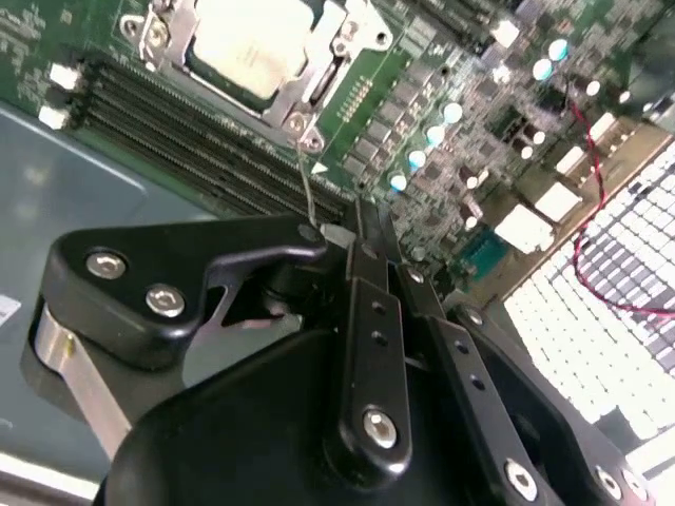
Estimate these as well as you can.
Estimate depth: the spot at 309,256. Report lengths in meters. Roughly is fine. 0.11m
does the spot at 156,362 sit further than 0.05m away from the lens yes
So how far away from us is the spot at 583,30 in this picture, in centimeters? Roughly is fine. 18cm
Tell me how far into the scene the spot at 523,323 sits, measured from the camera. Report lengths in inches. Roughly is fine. 7in
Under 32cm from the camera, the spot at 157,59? yes
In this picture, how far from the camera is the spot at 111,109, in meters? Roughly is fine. 0.20m
